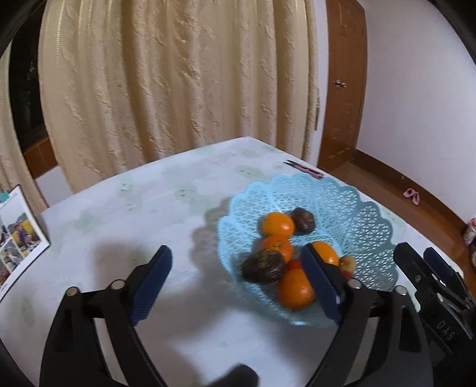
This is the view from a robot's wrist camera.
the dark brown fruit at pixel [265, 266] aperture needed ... 41mm.
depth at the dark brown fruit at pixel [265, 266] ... 153mm.
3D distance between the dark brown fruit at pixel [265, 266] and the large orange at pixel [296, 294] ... 38mm.
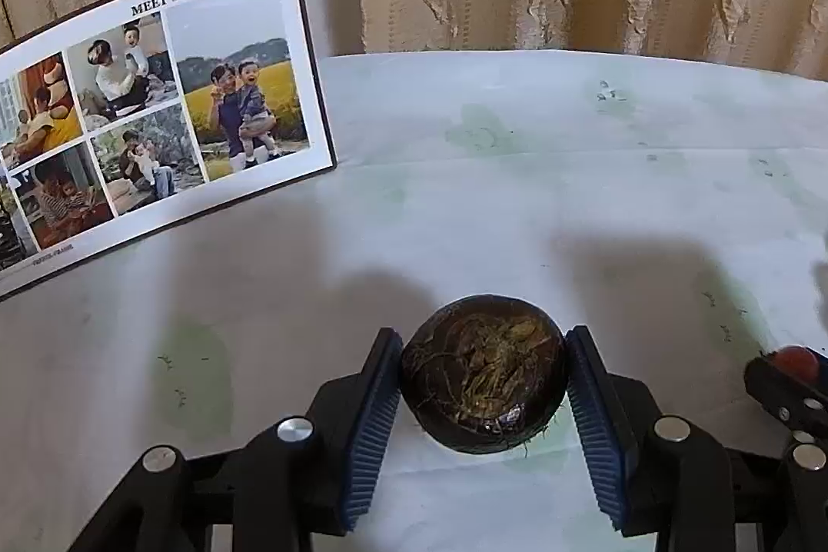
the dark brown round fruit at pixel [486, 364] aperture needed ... 40mm.
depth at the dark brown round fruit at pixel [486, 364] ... 102mm.
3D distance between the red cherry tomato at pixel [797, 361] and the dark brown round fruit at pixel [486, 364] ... 156mm.
